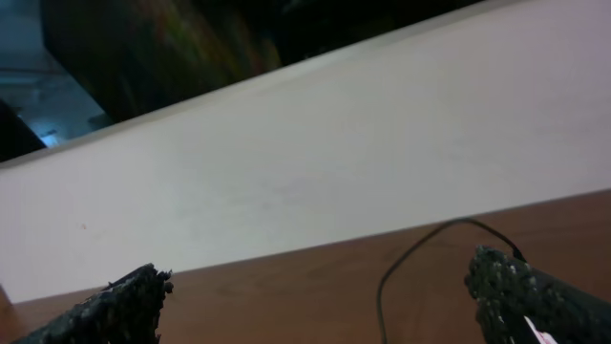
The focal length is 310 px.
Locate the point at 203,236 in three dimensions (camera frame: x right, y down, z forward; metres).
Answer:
(-0.225, 0.150, 0.704)

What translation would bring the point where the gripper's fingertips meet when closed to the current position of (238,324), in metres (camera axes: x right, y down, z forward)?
(-0.102, 0.209, 0.393)

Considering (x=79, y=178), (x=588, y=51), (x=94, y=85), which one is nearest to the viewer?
(x=588, y=51)

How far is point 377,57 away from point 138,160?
1.775 feet

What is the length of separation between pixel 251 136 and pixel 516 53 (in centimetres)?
49.9

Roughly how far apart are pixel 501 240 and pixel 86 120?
0.91 m

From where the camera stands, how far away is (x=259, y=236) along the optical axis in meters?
0.68

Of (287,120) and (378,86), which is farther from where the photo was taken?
(287,120)

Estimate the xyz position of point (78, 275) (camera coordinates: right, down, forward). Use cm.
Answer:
(-57.6, 27.1, 79.0)

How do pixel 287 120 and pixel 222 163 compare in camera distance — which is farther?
pixel 222 163

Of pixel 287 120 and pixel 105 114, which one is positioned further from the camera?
pixel 105 114

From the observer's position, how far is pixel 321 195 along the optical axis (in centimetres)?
63.9

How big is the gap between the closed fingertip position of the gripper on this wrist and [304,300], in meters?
0.44

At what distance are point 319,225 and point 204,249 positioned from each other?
0.28 meters

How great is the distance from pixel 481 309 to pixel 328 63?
1.780ft

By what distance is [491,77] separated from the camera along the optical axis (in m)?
0.54

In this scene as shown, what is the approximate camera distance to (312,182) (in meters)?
0.63

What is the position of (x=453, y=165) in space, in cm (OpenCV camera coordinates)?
(28.8, -0.9, 58.7)

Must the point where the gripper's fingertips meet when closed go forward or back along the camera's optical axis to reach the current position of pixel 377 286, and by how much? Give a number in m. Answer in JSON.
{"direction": "forward", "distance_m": 0.394}

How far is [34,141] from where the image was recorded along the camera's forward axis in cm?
76.5

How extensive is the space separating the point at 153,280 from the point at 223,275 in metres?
0.61

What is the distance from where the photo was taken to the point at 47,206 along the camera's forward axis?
74.8 centimetres

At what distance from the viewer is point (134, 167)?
68.5cm

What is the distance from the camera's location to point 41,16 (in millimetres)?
706

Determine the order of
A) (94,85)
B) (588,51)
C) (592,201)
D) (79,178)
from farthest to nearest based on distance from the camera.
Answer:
(94,85) > (79,178) > (592,201) > (588,51)

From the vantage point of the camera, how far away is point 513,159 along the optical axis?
1.869 ft

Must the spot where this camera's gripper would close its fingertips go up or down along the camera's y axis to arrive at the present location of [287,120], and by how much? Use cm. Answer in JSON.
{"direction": "up", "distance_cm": 13.2}
